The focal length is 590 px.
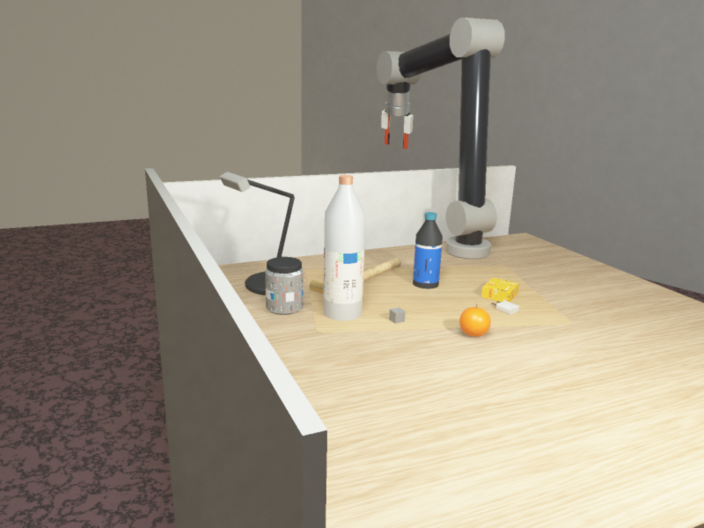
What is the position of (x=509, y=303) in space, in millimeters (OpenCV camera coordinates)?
(370, 92, 1384)

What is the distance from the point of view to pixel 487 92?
1.66 m

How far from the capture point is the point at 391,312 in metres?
1.30

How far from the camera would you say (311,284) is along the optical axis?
145.0cm

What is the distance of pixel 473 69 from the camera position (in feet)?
5.36

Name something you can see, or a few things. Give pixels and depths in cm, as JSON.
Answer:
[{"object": "charger", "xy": [507, 307], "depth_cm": 135.8}, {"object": "bottle", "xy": [428, 253], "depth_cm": 146.7}, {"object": "jar", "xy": [284, 285], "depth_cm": 129.1}, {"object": "block", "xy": [397, 315], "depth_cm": 128.5}]

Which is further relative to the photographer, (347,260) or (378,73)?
(378,73)

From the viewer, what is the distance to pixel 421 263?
58.27 inches

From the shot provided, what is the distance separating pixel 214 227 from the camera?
1.70 m

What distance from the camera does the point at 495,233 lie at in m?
2.12

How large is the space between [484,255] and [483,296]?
0.32 metres

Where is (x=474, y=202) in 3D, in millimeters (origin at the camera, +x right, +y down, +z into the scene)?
(356, -178, 1717)

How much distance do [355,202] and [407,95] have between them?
2.865ft

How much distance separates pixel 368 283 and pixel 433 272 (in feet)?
0.56

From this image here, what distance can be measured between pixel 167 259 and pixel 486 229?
953 mm

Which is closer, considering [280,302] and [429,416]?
[429,416]

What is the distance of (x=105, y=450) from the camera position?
2247 mm

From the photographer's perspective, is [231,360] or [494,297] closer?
[231,360]
